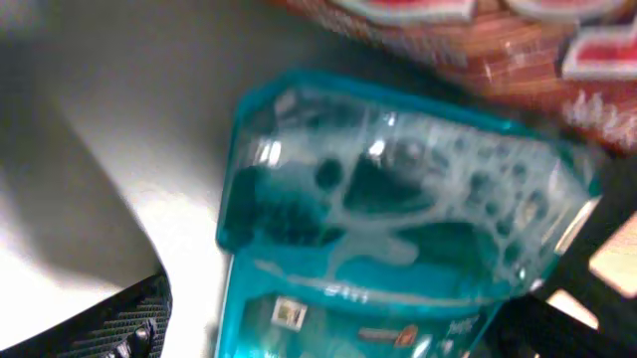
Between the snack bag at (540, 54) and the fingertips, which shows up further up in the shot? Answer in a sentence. In the shot, the snack bag at (540, 54) appears further up.
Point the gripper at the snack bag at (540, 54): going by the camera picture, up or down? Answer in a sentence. Move the hand up.
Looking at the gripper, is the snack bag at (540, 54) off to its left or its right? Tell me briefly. Confirmed: right.
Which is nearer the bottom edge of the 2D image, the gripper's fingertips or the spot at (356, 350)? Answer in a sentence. The spot at (356, 350) is nearer the bottom of the 2D image than the gripper's fingertips.
